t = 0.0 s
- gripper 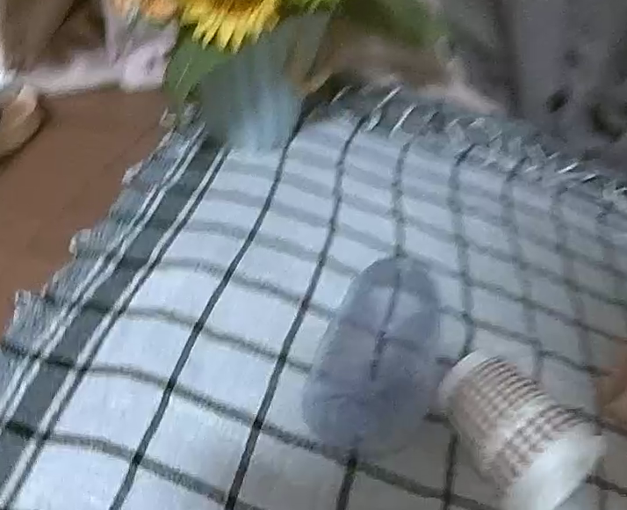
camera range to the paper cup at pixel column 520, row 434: 0.261 meters
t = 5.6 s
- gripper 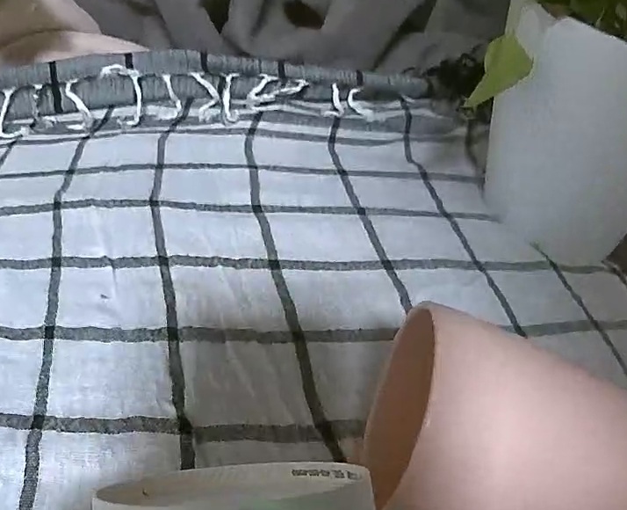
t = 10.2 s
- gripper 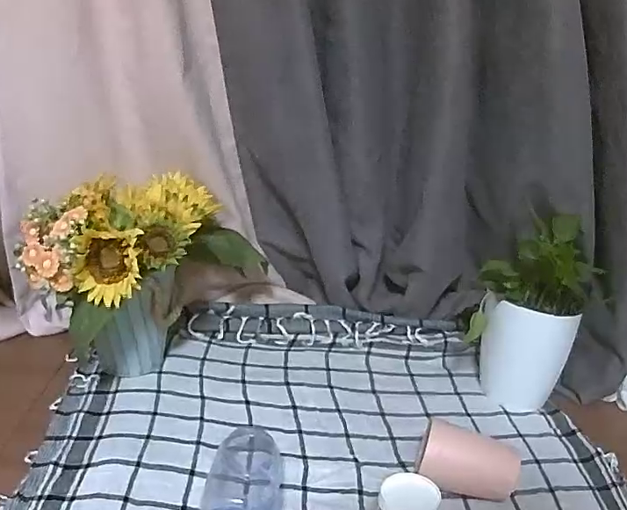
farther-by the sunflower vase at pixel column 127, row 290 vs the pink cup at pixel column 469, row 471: 0.083 meters
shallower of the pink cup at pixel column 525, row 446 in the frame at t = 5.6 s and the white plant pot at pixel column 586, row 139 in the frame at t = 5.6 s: the pink cup
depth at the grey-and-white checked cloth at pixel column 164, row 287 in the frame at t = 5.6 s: 0.253 meters
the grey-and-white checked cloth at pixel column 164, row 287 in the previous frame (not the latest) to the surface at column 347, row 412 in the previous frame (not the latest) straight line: 0.108 meters
